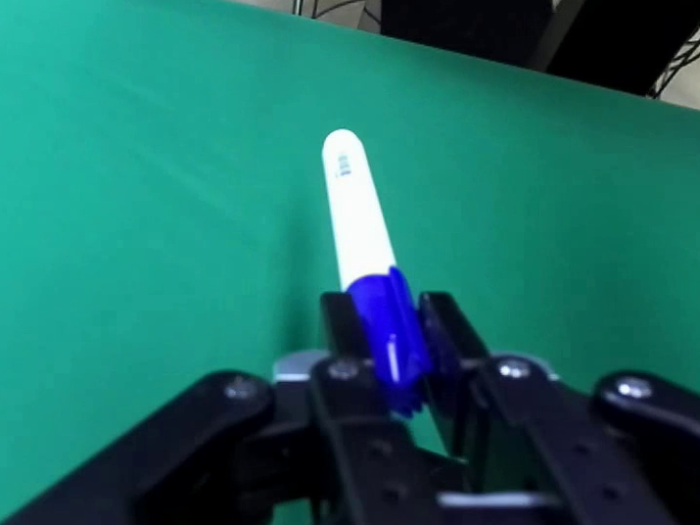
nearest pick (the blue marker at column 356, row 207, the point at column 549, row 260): the blue marker at column 356, row 207
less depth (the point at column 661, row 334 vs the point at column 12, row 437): the point at column 12, row 437
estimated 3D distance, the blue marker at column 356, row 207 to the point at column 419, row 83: 22 centimetres
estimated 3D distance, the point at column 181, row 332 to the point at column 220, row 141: 11 centimetres
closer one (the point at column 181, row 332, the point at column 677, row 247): the point at column 181, row 332
